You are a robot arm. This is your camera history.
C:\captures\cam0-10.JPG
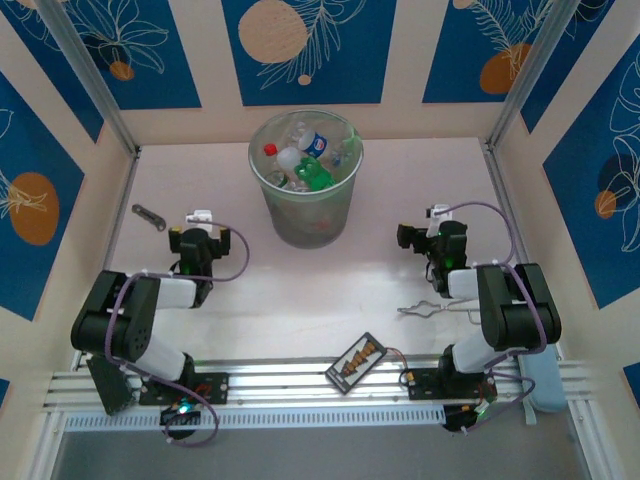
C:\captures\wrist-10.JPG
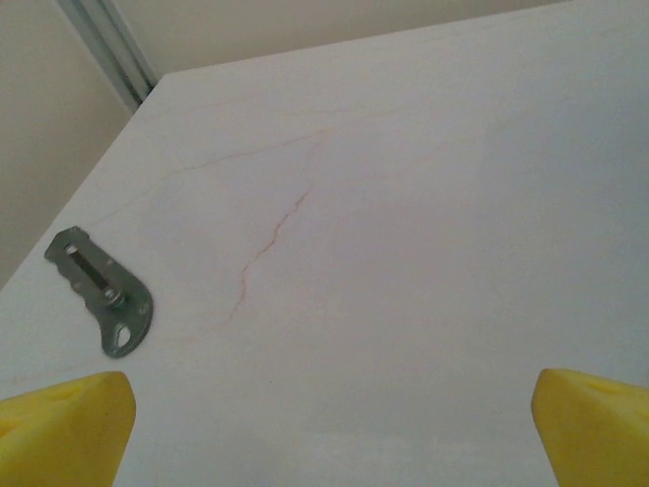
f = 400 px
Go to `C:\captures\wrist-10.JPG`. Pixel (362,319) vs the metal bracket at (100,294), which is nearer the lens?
pixel (362,319)

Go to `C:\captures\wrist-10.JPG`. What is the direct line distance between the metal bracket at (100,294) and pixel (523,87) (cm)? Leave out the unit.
31

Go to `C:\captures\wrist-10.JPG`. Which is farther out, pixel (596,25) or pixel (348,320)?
pixel (596,25)

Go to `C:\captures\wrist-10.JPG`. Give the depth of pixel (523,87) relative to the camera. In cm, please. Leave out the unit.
28

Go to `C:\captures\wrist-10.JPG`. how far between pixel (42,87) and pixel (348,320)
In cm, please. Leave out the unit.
37

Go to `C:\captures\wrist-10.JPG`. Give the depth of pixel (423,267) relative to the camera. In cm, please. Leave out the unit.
20

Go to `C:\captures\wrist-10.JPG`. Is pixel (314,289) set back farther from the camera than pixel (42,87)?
nope

